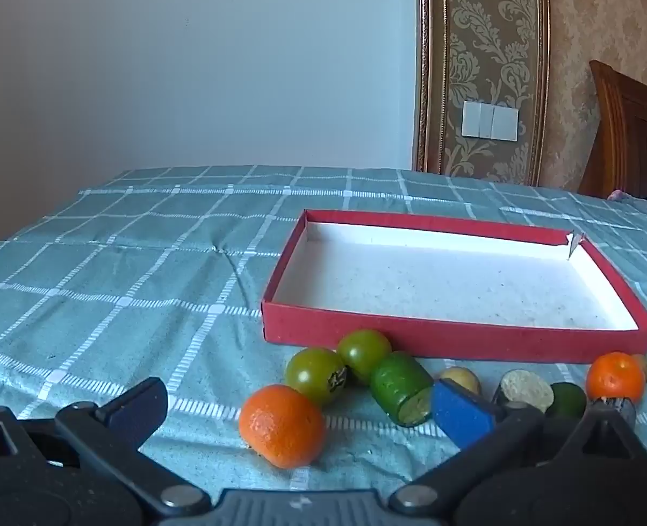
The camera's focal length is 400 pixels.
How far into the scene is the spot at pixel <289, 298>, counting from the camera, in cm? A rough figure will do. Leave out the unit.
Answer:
32
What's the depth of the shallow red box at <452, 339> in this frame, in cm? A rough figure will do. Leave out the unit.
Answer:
25
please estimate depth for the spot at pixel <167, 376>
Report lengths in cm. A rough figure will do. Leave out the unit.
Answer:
24
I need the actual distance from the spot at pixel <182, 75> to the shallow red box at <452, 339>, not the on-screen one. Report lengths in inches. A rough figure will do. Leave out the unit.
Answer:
34
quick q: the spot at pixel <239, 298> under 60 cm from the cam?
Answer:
Yes
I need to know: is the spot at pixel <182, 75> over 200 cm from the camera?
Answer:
No
